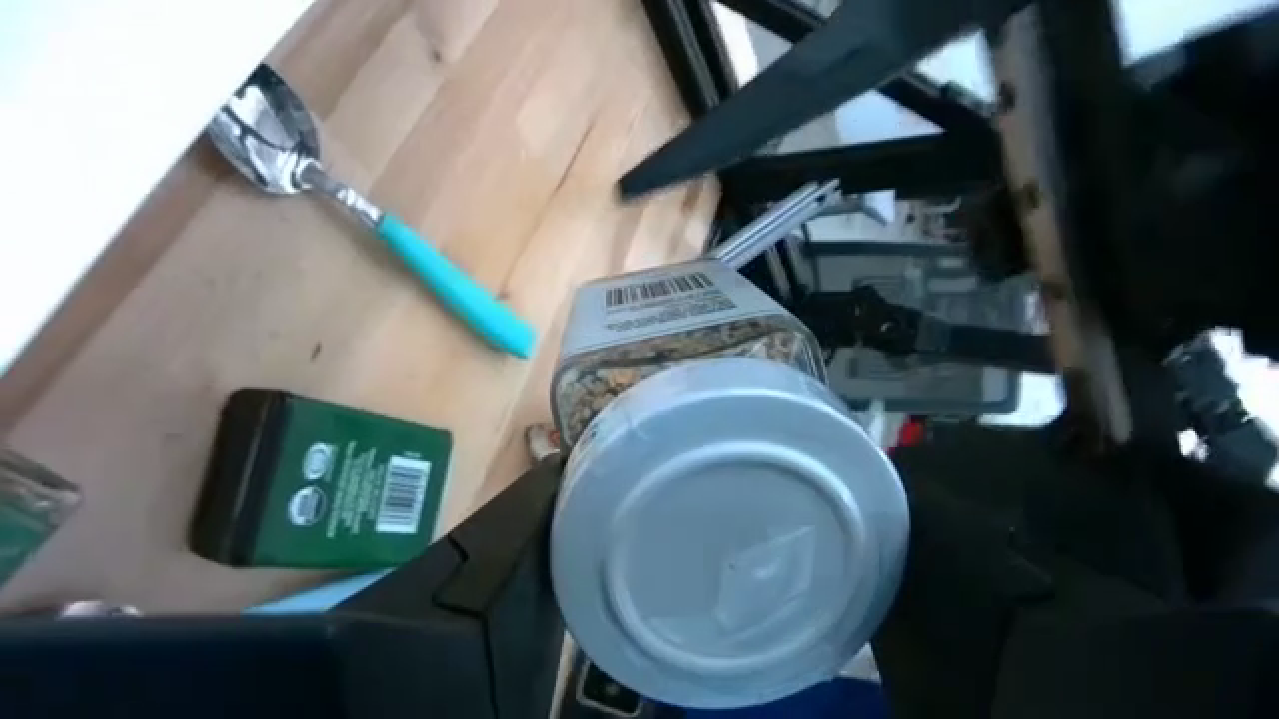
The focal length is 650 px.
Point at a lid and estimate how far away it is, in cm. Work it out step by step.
Pixel: (730, 530)
Edge pixels: (562, 493), (897, 576)
Apparent size = √((897 − 562)² + (576 − 493)²) = 345 px
True size ≈ 4.3 cm
Distance = focal length × true size ÷ apparent size = 650 × 4.3 ÷ 345 = 8.1 cm
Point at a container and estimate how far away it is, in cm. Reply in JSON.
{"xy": [660, 318], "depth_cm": 11.2}
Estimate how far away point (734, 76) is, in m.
0.586
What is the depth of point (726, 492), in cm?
7.6
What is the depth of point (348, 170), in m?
0.266
